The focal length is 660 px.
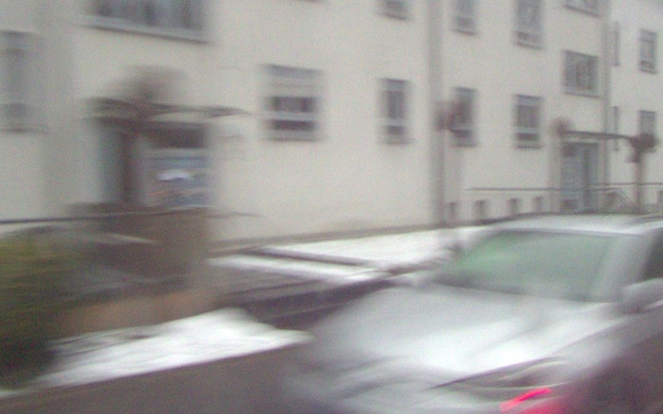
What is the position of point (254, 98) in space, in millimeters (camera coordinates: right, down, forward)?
(-1450, -1989, 12538)

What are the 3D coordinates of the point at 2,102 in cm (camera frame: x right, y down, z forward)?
(-483, -148, 985)

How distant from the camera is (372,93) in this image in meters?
14.5

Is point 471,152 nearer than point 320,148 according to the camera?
No

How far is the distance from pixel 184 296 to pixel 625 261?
467cm

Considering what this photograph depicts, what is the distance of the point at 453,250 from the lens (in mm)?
4976

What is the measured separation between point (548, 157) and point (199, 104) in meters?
11.3

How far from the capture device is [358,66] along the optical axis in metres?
14.2

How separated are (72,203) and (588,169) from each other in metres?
16.7

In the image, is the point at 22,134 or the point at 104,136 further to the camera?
the point at 104,136

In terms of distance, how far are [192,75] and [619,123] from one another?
51.8 feet

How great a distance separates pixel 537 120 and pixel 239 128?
1032 centimetres

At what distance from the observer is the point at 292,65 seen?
13.1 metres

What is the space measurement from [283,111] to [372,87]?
243 cm

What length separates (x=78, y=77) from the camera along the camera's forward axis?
413 inches

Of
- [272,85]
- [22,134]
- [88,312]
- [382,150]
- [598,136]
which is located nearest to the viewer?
[88,312]

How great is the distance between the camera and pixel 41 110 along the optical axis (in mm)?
10110

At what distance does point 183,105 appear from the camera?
11683 millimetres

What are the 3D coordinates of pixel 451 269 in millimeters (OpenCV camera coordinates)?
(873, 438, 4741)

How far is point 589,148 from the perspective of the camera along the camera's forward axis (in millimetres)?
21306

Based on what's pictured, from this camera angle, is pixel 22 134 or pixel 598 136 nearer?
pixel 22 134

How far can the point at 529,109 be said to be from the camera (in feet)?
60.8

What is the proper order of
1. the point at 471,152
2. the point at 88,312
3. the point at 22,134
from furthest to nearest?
the point at 471,152, the point at 22,134, the point at 88,312
